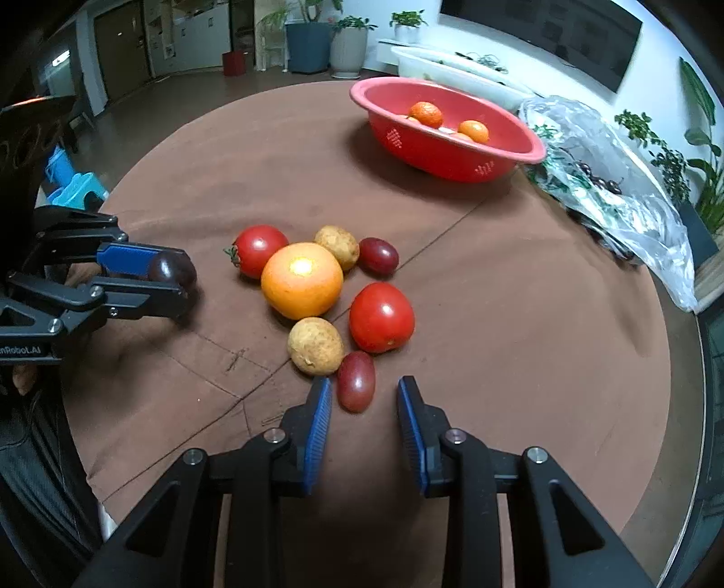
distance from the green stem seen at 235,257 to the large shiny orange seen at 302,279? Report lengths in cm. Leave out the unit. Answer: 4.7
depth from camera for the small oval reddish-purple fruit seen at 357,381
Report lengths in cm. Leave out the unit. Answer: 11.9
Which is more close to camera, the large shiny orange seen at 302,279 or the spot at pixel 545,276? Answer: large shiny orange seen at 302,279
